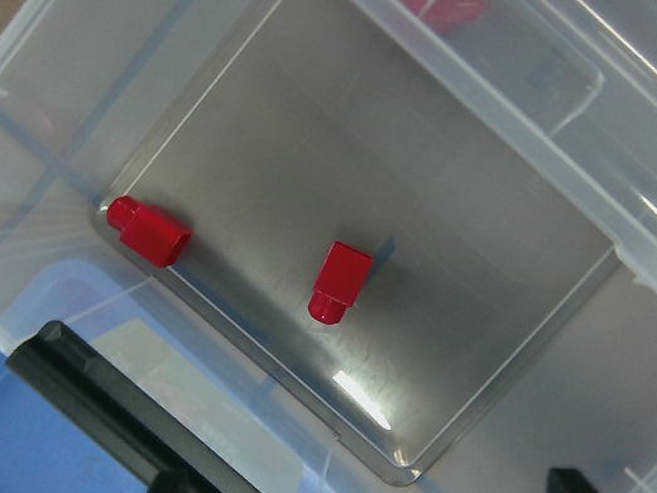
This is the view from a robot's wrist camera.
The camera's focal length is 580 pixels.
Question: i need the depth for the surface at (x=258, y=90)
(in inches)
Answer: ~17.3 in

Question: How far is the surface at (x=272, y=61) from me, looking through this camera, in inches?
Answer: ~17.2 in

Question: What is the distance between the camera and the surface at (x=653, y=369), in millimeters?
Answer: ~433 mm

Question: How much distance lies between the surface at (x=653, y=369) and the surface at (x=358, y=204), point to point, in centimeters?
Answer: ~25.3 cm

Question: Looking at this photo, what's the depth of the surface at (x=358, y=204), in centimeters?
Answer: ~44.1 cm

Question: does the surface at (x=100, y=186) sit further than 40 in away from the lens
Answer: no

